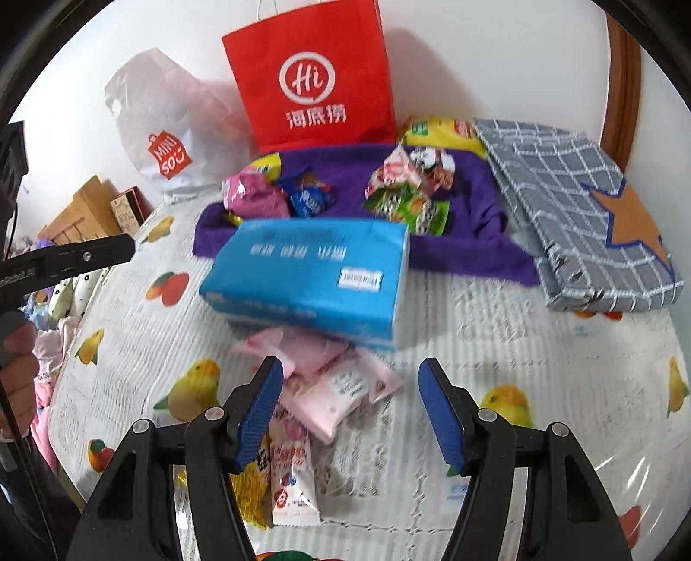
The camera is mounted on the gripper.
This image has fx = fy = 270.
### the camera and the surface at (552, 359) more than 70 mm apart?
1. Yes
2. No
1

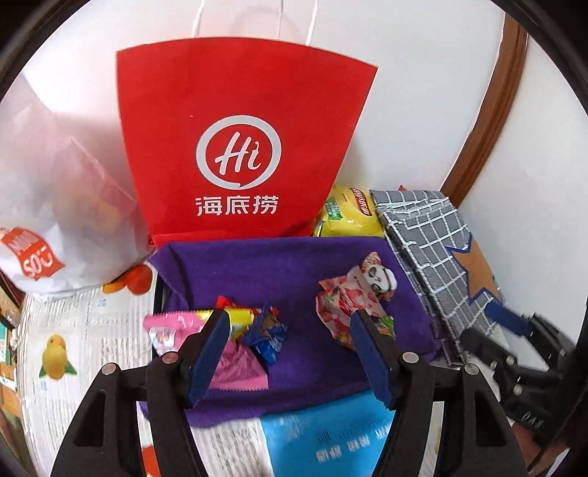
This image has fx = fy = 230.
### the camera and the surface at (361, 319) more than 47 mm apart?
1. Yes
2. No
1

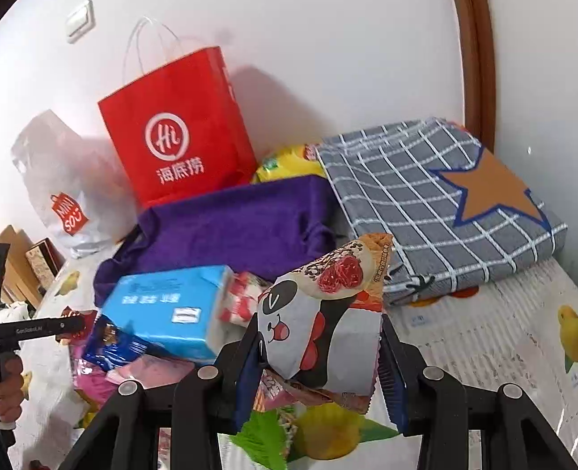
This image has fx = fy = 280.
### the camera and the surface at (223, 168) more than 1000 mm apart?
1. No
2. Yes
1

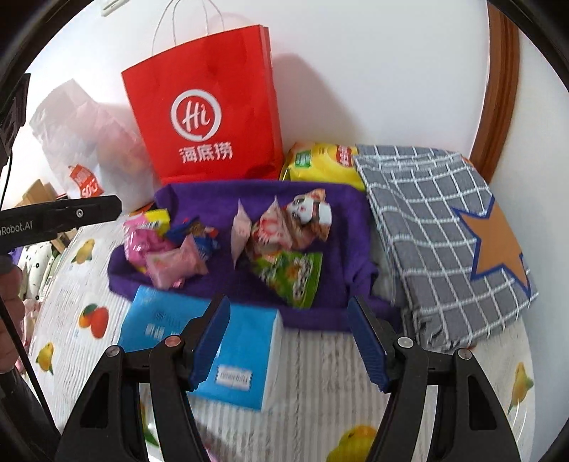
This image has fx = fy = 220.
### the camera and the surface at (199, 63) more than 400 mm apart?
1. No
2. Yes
1

